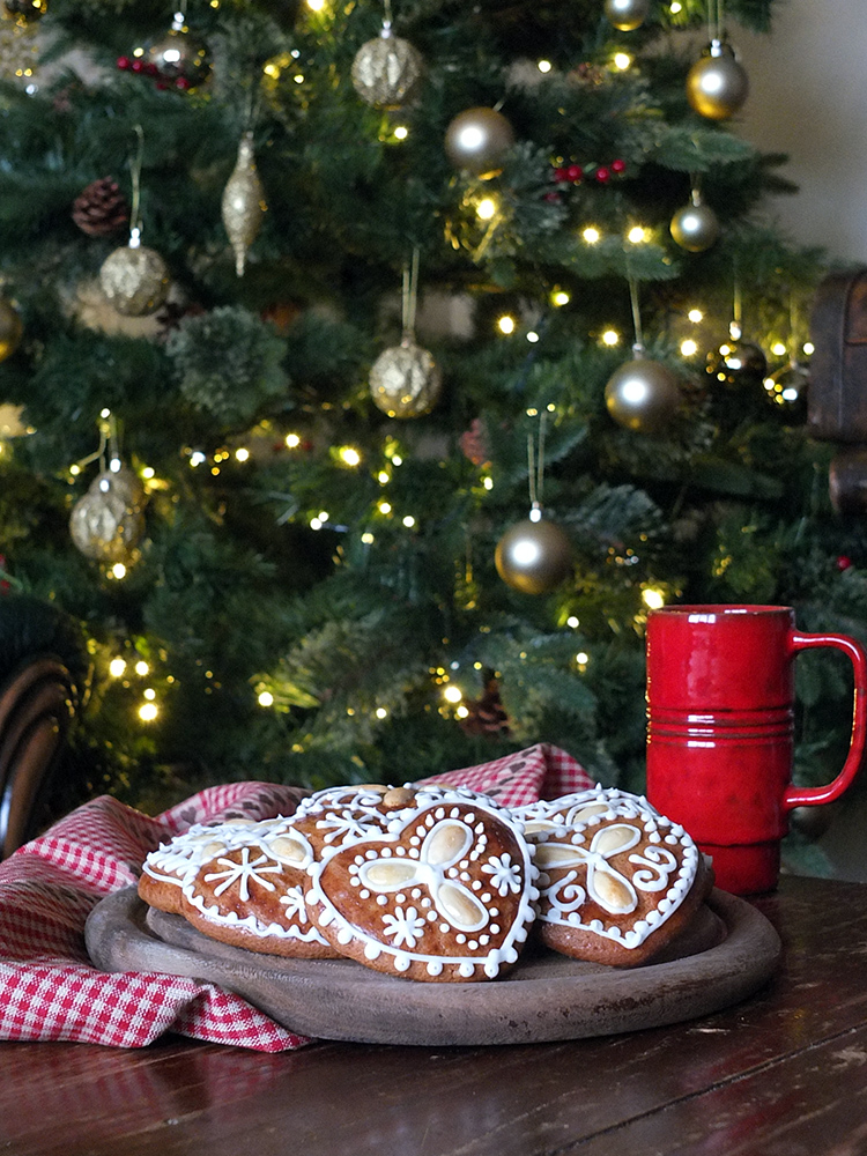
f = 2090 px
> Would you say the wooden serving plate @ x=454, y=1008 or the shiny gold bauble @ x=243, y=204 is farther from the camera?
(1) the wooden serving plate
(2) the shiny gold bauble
(2)
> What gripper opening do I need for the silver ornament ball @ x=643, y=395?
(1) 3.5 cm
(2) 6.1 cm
(2)
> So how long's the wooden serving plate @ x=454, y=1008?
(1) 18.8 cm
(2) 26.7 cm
(2)
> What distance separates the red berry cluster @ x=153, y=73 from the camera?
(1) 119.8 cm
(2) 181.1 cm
(2)
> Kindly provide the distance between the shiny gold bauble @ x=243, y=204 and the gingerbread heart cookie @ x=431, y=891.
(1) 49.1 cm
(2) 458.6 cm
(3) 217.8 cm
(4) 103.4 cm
(4)
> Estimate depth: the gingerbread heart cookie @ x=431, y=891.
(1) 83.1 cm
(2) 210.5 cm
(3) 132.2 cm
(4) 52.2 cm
(1)
